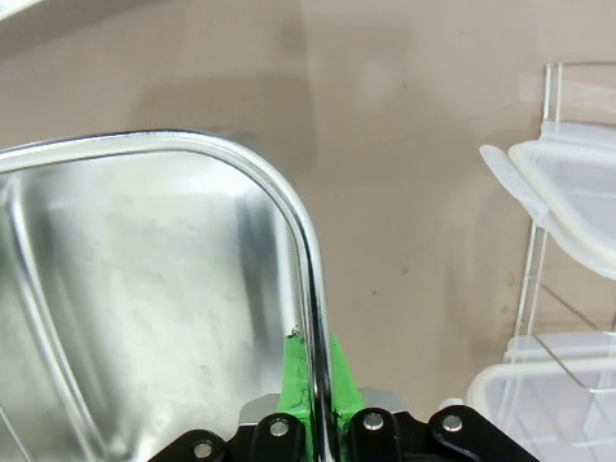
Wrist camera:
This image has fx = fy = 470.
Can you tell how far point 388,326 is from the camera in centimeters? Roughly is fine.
33 centimeters
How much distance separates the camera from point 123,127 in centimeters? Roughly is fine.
30 centimeters
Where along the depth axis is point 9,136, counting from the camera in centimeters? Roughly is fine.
31 centimeters
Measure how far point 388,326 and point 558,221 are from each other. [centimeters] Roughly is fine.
18 centimeters
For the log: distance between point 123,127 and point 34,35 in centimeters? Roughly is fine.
11 centimeters
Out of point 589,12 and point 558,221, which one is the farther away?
point 589,12
